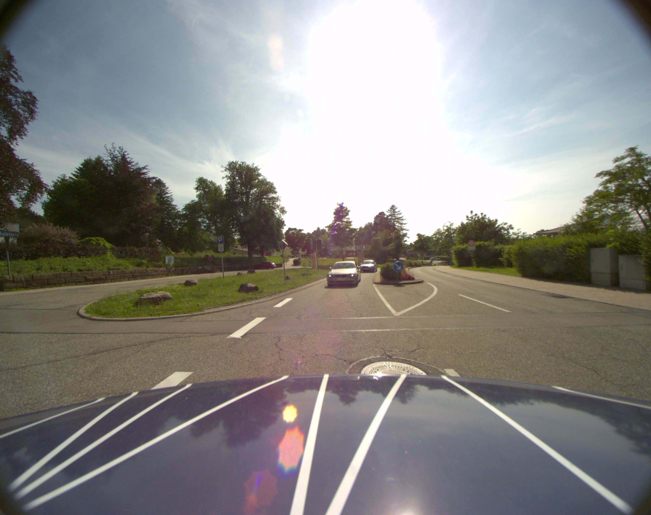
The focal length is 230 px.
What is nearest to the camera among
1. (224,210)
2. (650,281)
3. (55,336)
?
(55,336)

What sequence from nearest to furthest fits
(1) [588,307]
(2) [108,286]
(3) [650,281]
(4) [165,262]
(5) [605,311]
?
(5) [605,311], (1) [588,307], (3) [650,281], (2) [108,286], (4) [165,262]

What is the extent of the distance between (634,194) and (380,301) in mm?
9827

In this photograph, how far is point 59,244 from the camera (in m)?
25.8

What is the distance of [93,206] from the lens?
46.5 m

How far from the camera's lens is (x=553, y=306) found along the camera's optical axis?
280 inches

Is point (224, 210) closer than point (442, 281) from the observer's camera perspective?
No

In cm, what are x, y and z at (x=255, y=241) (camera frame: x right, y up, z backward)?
(-1442, 366, -4592)

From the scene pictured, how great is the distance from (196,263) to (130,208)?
36.2 meters

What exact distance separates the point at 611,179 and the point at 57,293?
83.0ft

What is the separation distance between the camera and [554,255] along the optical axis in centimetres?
1113

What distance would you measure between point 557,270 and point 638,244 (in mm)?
3388

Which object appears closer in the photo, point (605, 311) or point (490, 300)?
point (605, 311)

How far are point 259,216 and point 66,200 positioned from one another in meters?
39.4

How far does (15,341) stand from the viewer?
4.99 meters

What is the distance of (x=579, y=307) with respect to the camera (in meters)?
6.85

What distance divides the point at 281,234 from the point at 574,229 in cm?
4318

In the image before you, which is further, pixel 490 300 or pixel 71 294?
pixel 71 294

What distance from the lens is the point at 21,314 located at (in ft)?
23.1

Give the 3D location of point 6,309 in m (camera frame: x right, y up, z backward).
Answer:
(-10.84, -1.67, -7.75)

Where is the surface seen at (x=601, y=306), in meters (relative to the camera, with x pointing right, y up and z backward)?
(8.32, -1.39, -6.93)

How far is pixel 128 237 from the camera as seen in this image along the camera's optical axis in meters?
47.0

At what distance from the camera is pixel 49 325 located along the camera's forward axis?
20.0 ft
